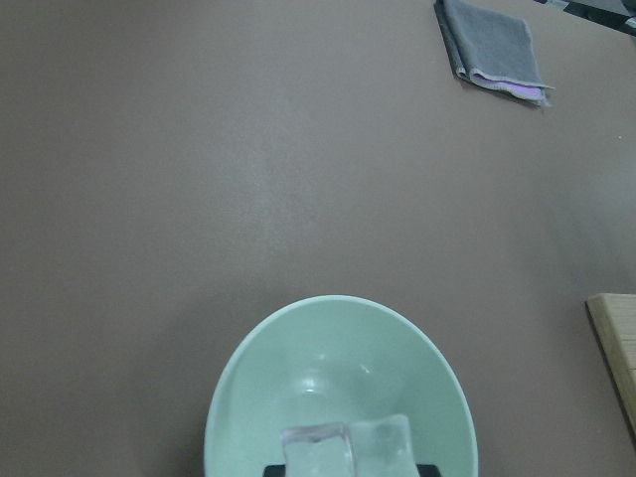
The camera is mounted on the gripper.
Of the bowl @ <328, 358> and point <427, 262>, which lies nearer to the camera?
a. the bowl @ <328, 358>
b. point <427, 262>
a
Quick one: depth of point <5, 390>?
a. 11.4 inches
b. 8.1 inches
b
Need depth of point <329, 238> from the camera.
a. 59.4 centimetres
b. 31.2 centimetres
b
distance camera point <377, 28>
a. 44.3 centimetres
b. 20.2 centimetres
a
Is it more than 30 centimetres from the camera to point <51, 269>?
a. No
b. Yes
a
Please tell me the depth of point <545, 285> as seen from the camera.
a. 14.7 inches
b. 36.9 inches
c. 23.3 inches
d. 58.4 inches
a
